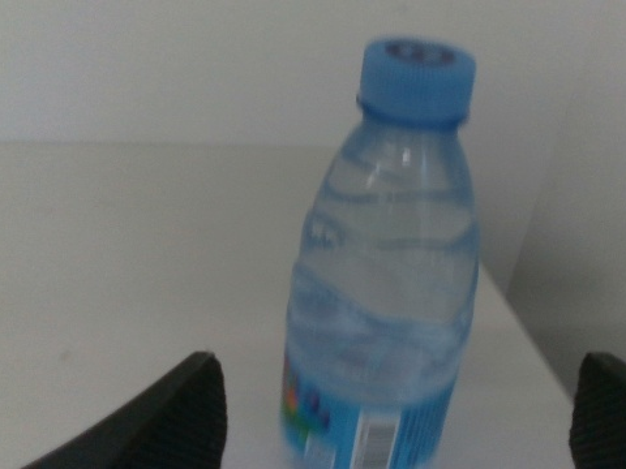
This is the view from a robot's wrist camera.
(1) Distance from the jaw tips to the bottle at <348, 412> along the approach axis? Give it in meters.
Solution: 0.061 meters
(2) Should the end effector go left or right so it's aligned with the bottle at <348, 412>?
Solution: left
